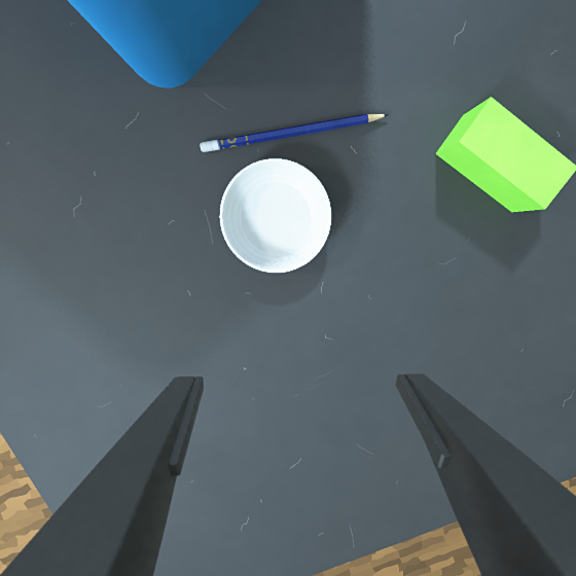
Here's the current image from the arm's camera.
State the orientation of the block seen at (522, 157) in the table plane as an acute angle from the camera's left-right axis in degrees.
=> 34°.
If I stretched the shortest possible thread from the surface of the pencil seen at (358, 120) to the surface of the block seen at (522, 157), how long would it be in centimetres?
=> 4.9 centimeters.
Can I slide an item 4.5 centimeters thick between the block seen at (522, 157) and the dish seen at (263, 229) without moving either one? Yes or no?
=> Yes.
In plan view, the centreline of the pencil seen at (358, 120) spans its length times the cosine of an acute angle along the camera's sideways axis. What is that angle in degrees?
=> 10°.
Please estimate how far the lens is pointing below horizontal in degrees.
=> 80°.
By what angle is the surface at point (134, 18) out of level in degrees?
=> 90°.
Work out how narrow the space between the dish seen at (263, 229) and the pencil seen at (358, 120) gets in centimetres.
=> 2.1 centimeters.
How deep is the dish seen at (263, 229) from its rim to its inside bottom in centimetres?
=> 1.8 centimeters.
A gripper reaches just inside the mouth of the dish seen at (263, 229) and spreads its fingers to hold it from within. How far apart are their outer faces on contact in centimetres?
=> 8.1 centimeters.
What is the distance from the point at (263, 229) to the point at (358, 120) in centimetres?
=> 11.0 centimeters.
